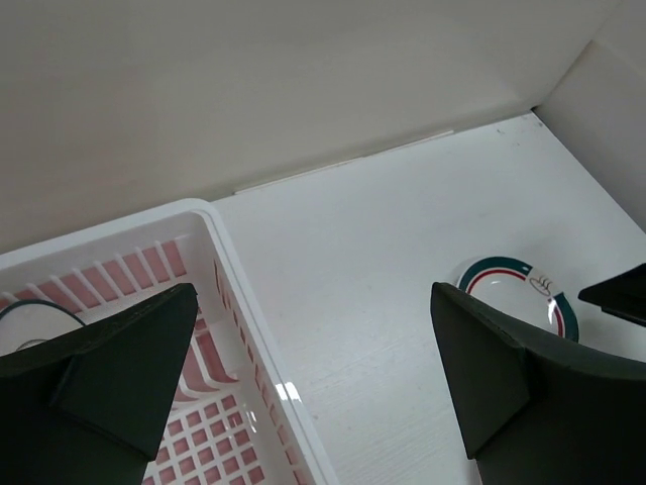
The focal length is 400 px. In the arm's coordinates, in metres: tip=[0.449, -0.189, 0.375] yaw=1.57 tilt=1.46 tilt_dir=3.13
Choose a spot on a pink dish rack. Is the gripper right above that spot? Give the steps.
Pink dish rack: at (238, 428)
Spot straight below the gripper: (284, 403)
Gap right in the picture ≈ -0.043 m
Gap up in the picture ≈ -0.002 m
Picture right, in the arm's axes = (cos(yaw), sin(yaw)) = (cos(1.57), sin(1.57)) = (0.001, 1.000)
Picture up, in the arm's axes = (-sin(yaw), cos(yaw)) = (-1.000, 0.001)
Move = gap right × picture right + gap up × picture up = -0.043 × (0.001, 1.000) + (-0.002) × (-1.000, 0.001) = (0.002, -0.043) m
Goal = tip + move = (0.449, -0.189) + (0.002, -0.043) = (0.451, -0.232) m
Distance to move = √(0.002² + (-0.043)²) = 0.043 m
Lined up (within 0.02 m)? 0.043 ≥ 0.02, so no
